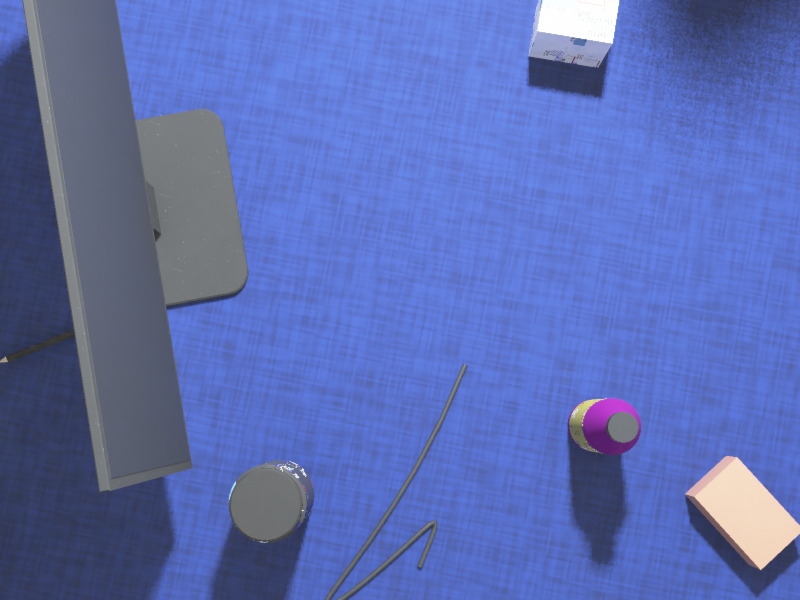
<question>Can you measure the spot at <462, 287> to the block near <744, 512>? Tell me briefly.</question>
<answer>Estimated: 0.40m.</answer>
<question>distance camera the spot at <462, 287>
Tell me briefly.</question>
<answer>1.38m or so.</answer>
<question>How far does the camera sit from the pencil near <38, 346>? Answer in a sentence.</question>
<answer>The pencil near <38, 346> sits about 1.37m away.</answer>
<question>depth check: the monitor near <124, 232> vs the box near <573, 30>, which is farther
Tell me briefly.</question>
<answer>Farther: the box</answer>
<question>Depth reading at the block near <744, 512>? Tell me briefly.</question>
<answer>About 1.32m.</answer>
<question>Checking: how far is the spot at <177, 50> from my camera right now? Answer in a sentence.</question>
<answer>It's 1.41m away.</answer>
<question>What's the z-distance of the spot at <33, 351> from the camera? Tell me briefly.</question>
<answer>1.37m.</answer>
